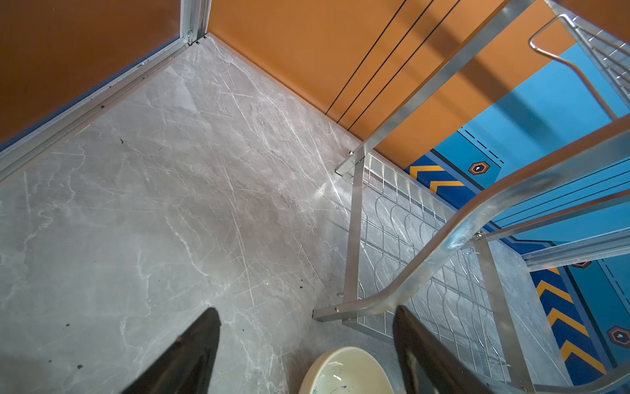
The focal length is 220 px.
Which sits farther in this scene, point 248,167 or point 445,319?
point 445,319

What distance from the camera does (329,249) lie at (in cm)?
36.5

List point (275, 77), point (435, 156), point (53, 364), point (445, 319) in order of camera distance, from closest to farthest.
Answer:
point (53, 364) → point (445, 319) → point (275, 77) → point (435, 156)

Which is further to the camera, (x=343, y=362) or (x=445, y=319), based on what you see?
(x=445, y=319)

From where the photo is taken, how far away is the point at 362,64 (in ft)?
1.548

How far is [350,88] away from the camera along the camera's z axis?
0.511 m

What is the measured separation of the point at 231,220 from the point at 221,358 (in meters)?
0.149

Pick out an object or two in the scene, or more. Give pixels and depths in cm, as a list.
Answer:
- steel dish rack (426, 256): 18.4 cm
- cream-white bowl (344, 371): 26.5 cm

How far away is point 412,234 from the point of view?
0.491 metres

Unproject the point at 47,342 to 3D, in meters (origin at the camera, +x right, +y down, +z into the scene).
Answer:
(-0.217, 0.116, 0.183)

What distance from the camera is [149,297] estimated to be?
0.745ft

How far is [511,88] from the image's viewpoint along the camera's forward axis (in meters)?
0.441

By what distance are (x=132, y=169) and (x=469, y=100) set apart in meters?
0.622

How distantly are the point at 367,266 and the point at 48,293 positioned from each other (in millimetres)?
388

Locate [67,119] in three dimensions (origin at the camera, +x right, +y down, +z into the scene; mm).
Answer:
(-302, -87, 276)

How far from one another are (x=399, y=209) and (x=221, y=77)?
456 millimetres

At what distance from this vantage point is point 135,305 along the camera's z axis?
219 mm

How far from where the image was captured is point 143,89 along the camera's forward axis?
0.328 m
